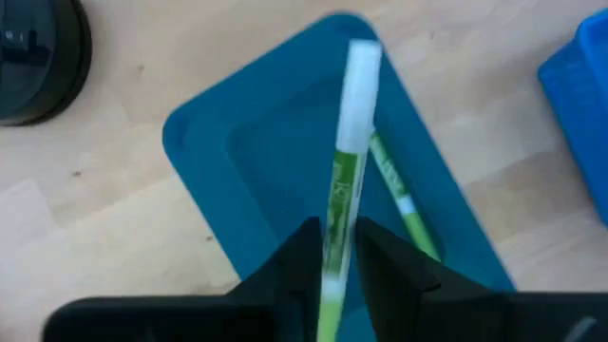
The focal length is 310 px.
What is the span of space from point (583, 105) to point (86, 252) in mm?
370

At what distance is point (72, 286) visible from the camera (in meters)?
0.26

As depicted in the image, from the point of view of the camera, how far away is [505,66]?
0.713 ft

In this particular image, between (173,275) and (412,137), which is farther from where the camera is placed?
(173,275)

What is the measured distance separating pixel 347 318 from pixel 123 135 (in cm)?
22.2

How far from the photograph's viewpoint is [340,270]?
106mm

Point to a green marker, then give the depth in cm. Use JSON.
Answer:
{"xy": [347, 162], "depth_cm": 10.0}

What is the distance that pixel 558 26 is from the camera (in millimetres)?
212

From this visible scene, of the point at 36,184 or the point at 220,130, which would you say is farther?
the point at 36,184

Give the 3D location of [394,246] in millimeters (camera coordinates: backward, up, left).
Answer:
(-80, -19, -23)

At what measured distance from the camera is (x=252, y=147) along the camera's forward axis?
9.11 inches

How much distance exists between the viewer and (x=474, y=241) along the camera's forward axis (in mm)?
179

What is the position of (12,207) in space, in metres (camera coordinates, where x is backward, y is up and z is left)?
(-0.253, -0.028, 0.244)

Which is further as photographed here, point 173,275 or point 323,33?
point 173,275

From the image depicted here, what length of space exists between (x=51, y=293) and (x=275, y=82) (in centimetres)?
26.4

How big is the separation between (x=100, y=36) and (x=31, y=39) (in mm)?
41

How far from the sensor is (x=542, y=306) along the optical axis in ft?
0.12

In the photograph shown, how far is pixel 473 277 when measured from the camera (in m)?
0.18
